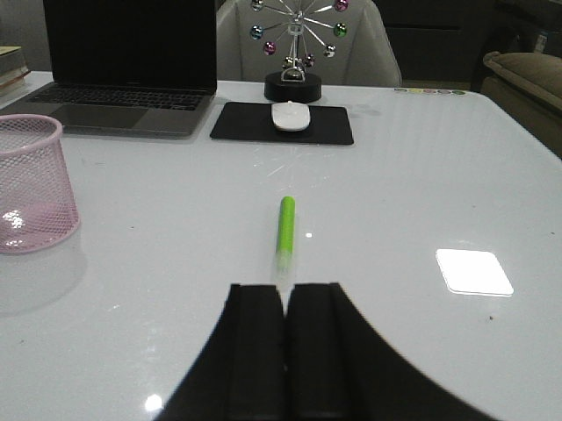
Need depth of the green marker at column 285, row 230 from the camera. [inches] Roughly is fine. 16 inches.
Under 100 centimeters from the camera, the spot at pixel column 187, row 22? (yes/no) Yes.
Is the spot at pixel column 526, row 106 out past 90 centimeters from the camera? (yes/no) Yes.
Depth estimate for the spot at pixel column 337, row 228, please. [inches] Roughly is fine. 17 inches.
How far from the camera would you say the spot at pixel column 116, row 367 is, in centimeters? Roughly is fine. 29 centimeters.
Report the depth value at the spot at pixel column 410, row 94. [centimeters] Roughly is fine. 83 centimeters.
